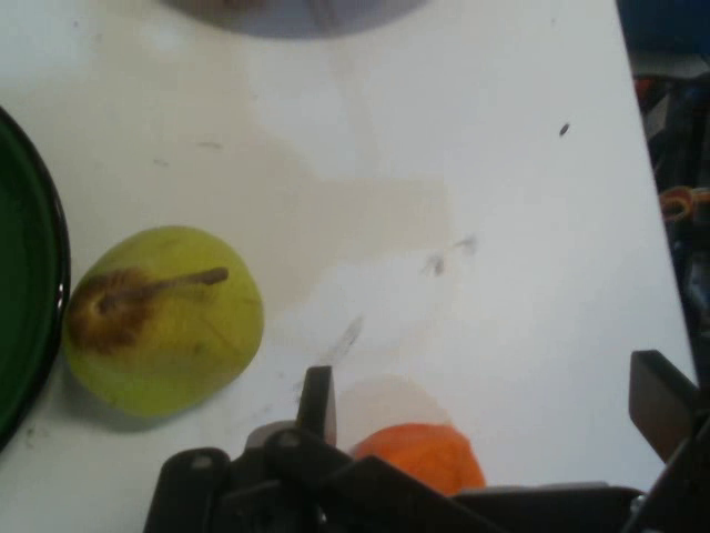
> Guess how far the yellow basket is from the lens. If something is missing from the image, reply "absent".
absent
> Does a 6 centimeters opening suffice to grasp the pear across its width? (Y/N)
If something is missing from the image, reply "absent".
N
